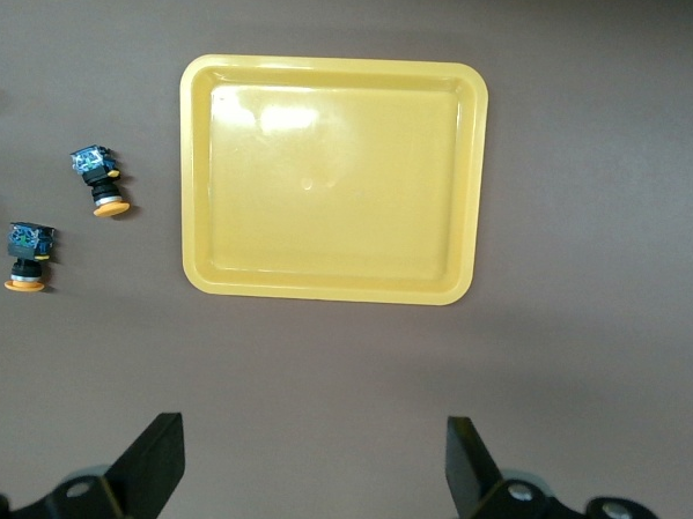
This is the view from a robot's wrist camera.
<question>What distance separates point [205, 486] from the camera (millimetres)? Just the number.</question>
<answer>593</answer>
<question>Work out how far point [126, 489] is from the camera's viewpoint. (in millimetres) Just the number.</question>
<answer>113</answer>
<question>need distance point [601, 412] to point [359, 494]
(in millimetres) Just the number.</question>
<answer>327</answer>
